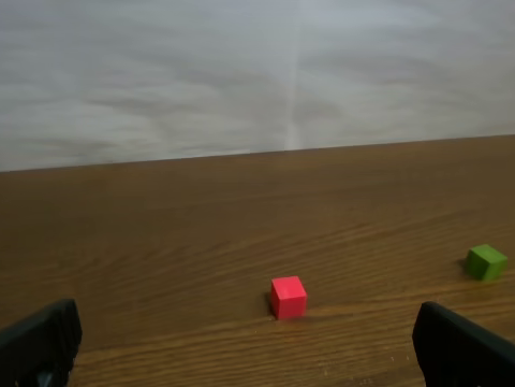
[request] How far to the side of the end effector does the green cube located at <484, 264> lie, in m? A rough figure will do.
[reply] Right by 0.24 metres.
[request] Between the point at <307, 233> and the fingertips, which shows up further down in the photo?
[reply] The fingertips.
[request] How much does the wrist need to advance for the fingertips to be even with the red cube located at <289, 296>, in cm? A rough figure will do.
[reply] 17 centimetres.
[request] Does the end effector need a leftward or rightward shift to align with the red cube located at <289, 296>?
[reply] Right.
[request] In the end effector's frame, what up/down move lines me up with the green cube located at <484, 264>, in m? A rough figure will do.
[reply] Down by 0.16 metres.
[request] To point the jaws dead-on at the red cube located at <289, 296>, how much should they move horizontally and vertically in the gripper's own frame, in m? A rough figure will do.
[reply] Right by 0.03 metres; down by 0.15 metres.
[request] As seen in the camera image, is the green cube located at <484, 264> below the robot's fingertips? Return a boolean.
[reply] False.
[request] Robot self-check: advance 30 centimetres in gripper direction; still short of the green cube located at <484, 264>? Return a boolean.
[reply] False
